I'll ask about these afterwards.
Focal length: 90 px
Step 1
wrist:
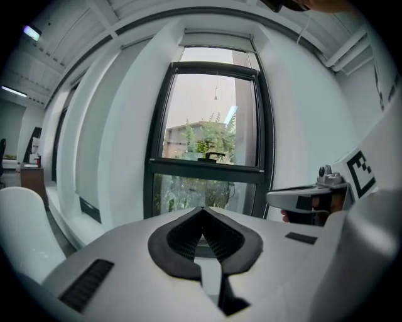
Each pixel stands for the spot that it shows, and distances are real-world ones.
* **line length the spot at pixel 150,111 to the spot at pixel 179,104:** 230 mm.
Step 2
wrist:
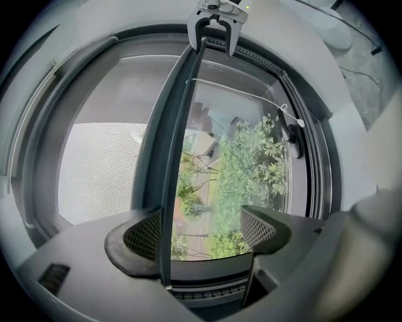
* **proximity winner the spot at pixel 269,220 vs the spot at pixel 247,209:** The spot at pixel 269,220.
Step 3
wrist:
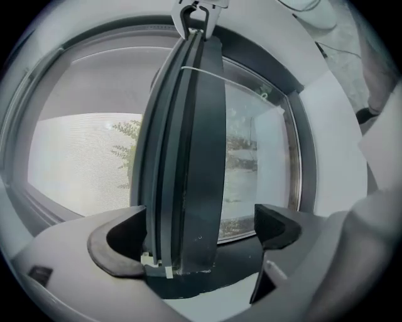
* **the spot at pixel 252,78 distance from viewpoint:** 399 mm.
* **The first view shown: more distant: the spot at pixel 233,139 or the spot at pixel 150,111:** The spot at pixel 233,139.
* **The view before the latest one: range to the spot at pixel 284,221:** 39 mm.
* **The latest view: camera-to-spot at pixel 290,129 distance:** 468 mm.
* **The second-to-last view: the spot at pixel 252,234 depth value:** 58 mm.
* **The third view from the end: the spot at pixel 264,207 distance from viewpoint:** 544 mm.
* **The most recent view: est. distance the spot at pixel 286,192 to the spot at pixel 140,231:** 677 mm.
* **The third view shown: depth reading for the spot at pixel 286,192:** 440 mm.
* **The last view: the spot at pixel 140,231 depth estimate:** 56 mm.
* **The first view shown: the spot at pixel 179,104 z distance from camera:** 653 mm.
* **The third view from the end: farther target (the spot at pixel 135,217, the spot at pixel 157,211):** The spot at pixel 157,211.
